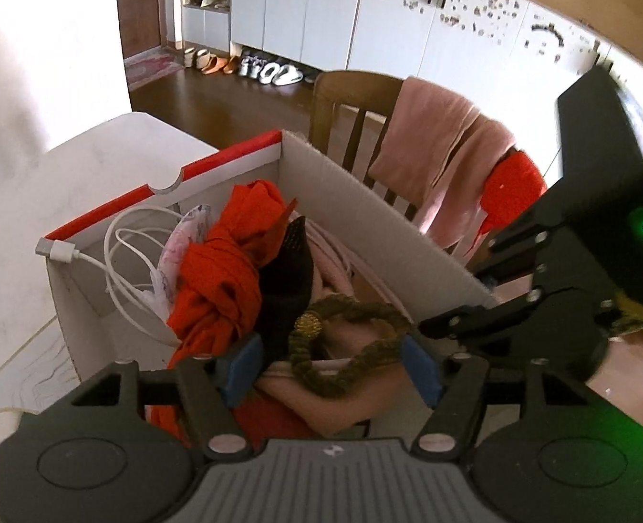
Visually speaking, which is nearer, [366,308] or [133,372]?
[133,372]

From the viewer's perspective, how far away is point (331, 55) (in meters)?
1.778

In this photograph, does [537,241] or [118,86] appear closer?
[537,241]

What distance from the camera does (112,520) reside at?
3.6 cm

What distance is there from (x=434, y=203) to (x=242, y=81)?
2.021 metres

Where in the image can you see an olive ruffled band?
(360, 355)

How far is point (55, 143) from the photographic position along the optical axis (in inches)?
35.83

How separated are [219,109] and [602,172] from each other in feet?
6.813

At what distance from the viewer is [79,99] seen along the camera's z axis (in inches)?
35.48

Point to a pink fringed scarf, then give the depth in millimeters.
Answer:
[432, 145], 537 millimeters

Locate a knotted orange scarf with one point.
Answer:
[227, 269]

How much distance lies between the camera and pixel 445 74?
4.831 feet

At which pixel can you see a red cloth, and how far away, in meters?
(511, 188), 0.459 meters

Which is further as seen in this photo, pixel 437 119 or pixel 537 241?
pixel 437 119

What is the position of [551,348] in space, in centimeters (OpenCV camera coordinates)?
(9.0, 3.5, 11.6)

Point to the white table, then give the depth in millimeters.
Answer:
[112,145], 408 millimeters

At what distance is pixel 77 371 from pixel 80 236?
0.099 meters

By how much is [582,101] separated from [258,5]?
7.723ft

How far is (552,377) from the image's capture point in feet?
0.253

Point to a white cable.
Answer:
[63, 252]

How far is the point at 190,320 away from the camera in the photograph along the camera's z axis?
16.3 centimetres

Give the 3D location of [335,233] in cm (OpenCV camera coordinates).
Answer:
(1.0, -2.2, 27.5)

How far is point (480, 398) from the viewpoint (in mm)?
74
